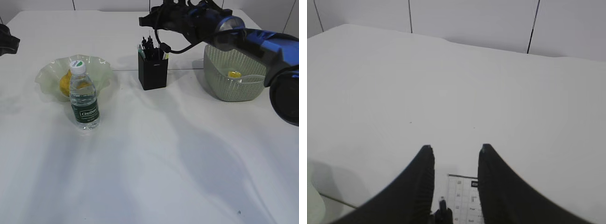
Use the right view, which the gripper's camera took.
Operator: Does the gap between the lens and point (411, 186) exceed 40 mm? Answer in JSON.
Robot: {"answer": true}
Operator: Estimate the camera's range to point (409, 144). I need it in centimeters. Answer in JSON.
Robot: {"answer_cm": 38.5}
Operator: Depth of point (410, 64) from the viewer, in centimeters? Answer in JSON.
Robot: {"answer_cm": 62.0}
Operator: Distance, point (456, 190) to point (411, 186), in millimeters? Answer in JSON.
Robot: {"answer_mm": 86}
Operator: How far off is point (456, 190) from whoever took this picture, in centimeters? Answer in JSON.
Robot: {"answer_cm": 15.8}
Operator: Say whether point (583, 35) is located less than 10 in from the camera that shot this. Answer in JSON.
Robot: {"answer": false}
